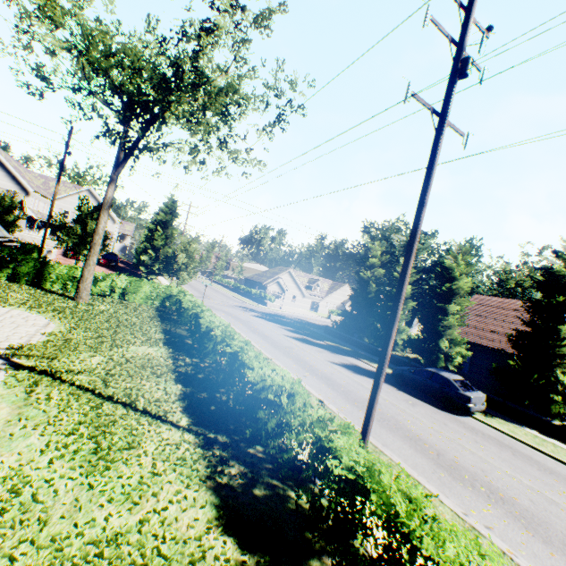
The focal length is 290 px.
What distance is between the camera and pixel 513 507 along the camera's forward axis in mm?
7644

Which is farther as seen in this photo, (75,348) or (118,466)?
(75,348)

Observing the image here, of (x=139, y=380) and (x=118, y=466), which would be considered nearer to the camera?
(x=118, y=466)

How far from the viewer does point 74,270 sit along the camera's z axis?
66.4ft

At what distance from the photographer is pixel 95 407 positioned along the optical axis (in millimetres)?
7401

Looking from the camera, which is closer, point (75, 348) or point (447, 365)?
point (75, 348)

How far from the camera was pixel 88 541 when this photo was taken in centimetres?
412

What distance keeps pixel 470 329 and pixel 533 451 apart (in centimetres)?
1272

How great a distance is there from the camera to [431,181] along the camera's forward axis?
6.52 metres

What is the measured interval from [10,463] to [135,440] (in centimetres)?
211

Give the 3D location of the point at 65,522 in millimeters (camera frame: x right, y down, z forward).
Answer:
(-3288, 3635, 4329)

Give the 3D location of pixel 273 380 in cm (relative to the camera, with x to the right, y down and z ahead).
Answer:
(-26, 260, 761)

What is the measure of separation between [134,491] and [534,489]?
11397 mm

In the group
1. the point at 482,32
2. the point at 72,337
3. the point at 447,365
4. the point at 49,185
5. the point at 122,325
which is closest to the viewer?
the point at 482,32

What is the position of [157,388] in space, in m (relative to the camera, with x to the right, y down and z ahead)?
(-4.04, 3.42, 9.25)

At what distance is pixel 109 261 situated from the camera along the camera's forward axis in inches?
1518

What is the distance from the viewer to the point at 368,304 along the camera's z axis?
28666 millimetres

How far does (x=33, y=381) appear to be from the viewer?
7899 mm

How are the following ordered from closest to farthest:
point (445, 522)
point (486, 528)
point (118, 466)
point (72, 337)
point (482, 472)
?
point (445, 522) < point (118, 466) < point (486, 528) < point (482, 472) < point (72, 337)

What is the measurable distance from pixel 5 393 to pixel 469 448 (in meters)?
14.8

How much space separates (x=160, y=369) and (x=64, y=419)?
13.7 feet

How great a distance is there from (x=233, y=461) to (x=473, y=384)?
21.9 meters

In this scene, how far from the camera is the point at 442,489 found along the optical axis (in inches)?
302
